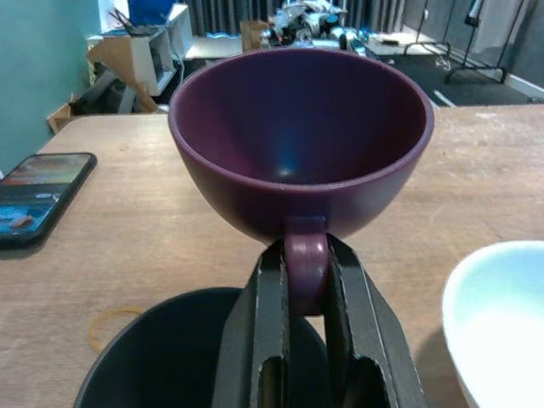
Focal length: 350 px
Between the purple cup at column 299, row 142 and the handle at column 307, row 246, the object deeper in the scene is the purple cup.
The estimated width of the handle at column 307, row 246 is 1 cm.
